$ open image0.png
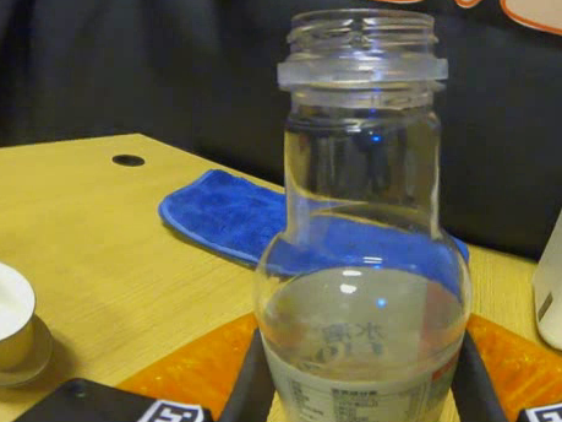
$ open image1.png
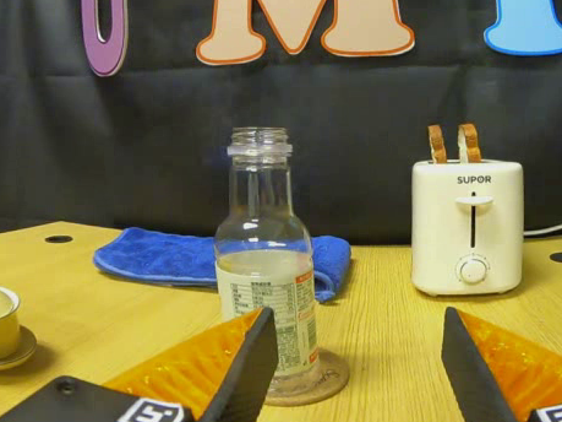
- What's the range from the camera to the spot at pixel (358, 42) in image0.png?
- Depth: 80 millimetres.
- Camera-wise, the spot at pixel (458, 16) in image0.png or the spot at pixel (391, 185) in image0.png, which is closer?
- The spot at pixel (391, 185) in image0.png is nearer the lens.
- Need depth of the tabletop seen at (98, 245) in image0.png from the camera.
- It's 398 millimetres away.
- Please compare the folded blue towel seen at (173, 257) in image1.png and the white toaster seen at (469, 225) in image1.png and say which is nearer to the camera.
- The white toaster is the nearer one.
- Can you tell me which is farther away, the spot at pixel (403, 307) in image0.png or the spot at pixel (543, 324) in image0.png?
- I'd go with the spot at pixel (543, 324) in image0.png.
